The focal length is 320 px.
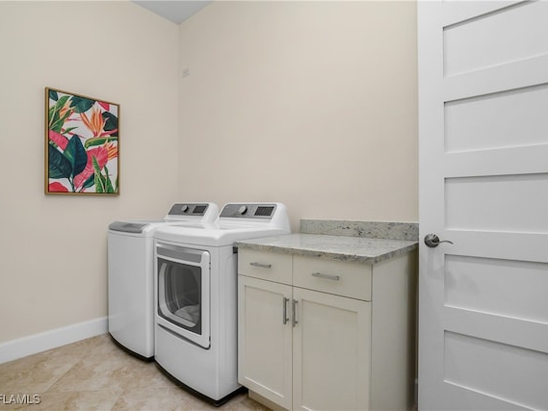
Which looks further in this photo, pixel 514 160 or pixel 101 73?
pixel 101 73

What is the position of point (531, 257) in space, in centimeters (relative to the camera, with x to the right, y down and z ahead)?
(109, 22, 131)

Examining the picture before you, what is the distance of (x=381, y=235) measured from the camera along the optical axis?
188 cm

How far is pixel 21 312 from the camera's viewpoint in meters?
2.35

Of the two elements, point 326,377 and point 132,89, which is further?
point 132,89

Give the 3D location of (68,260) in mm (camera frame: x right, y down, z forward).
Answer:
(-1655, 444, 2595)

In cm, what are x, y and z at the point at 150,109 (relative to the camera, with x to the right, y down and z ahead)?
(-122, -95, 316)

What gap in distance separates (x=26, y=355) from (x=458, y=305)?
2.87 meters

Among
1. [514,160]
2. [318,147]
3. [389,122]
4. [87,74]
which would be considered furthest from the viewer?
[87,74]

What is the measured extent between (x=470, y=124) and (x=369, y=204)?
712 millimetres

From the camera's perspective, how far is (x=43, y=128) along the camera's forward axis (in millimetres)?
2451

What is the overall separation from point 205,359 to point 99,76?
249 cm

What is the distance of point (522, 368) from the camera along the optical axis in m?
1.33

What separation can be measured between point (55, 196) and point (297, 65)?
6.99ft

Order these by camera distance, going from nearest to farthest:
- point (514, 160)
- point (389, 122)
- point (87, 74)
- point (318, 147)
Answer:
point (514, 160), point (389, 122), point (318, 147), point (87, 74)

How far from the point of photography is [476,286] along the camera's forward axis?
1444mm

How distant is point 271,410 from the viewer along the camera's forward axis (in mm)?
1683

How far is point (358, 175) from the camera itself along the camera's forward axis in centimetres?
202

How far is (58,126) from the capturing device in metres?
2.50

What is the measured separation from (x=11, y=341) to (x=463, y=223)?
9.88 ft

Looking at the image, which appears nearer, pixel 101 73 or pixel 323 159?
pixel 323 159

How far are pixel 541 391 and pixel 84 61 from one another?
11.9 feet

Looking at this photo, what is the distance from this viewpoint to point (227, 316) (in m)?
1.76
